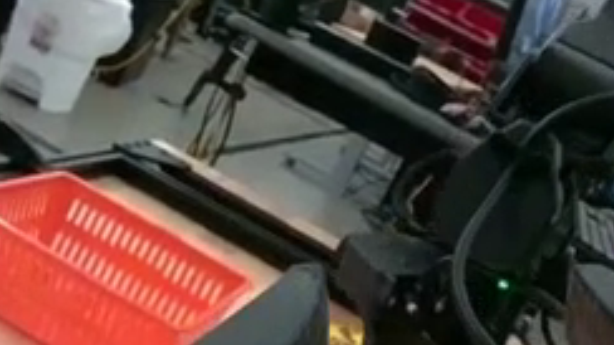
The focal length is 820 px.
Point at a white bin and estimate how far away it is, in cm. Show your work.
Location: (71, 18)
Edge pixels: (14, 20), (109, 52)
Apparent size = √((109 - 14)² + (52 - 20)²) = 100 px
Real size ≈ 43.7 cm
Depth = focal length · real size / apparent size = 820 · 43.7 / 100 = 358.3 cm
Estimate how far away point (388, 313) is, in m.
0.46
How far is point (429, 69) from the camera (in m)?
1.35
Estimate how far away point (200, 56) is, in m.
5.36
